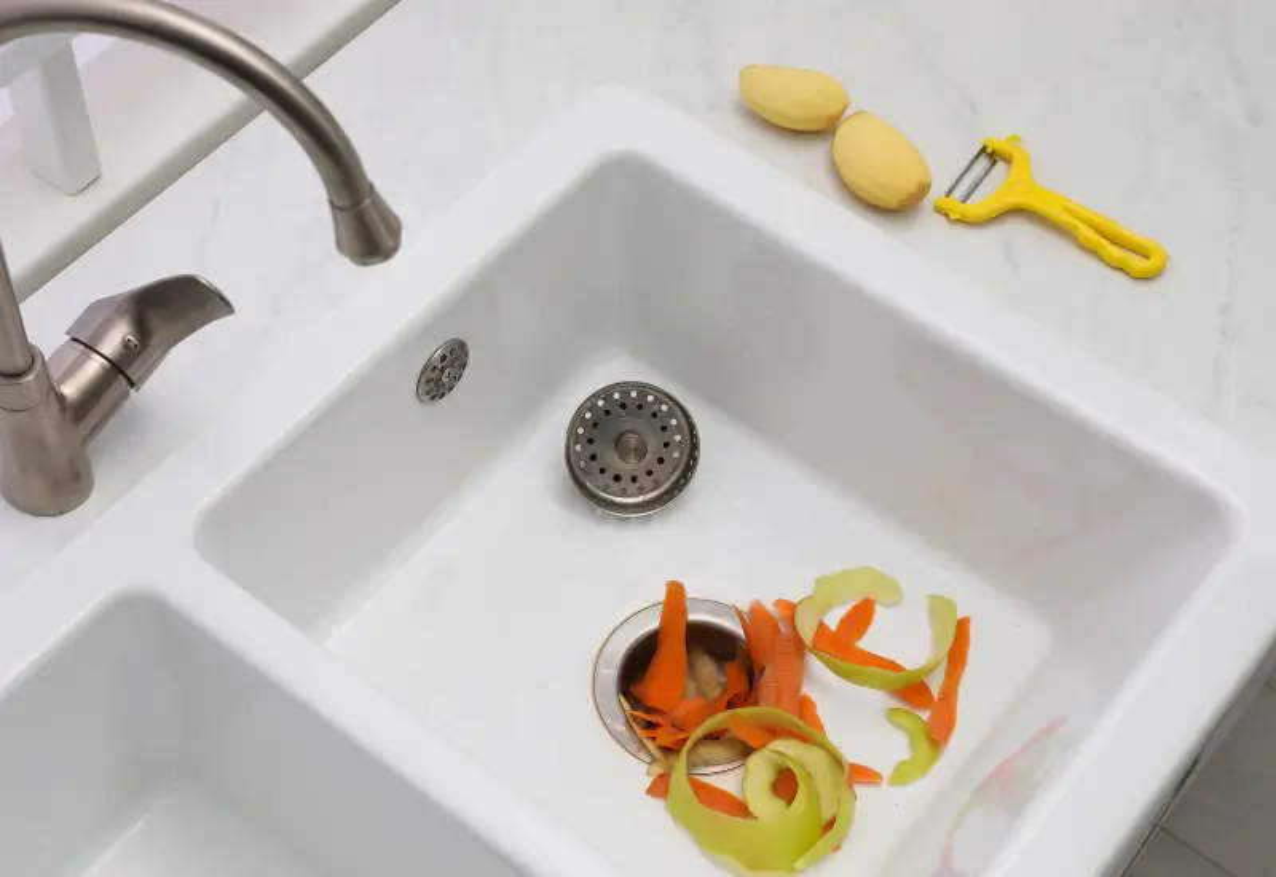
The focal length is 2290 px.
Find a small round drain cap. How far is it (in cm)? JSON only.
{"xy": [632, 448], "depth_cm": 137.9}
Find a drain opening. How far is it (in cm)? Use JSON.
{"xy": [637, 659], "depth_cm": 133.4}
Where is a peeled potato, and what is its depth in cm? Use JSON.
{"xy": [793, 96], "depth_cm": 134.0}
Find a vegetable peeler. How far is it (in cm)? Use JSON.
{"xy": [1050, 209], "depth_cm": 132.7}
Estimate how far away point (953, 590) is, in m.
1.36
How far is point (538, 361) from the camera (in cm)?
138.8
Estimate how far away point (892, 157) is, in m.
1.31
